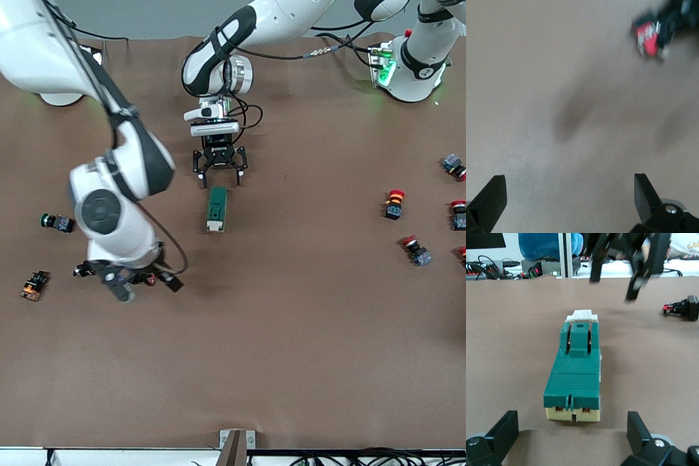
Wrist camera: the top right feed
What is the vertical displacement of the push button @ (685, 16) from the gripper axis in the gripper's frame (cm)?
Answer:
up: 11.5
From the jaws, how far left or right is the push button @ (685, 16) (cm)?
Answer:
right: 7.6
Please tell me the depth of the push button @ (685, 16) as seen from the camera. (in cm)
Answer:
14.0
